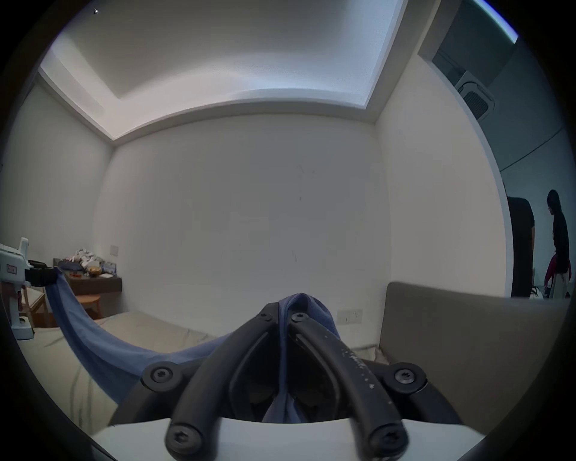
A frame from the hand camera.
distance camera the spot at pixel 298,120
Answer in metres. Return JSON.
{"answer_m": 1.181}
distance camera the spot at pixel 350,223
Answer in metres. Return JSON.
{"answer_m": 1.068}
distance camera the spot at pixel 188,156
Answer in metres. Return JSON.
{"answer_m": 1.179}
distance camera the spot at pixel 189,235
Answer in metres. Return JSON.
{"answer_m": 1.097}
distance camera the spot at pixel 224,120
Answer in metres. Return JSON.
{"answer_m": 1.211}
distance camera the spot at pixel 258,180
Answer in metres. Return JSON.
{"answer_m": 1.126}
What depth would a depth sensor at the camera report for the spot at pixel 365,137, in metres? Return JSON.
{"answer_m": 1.147}
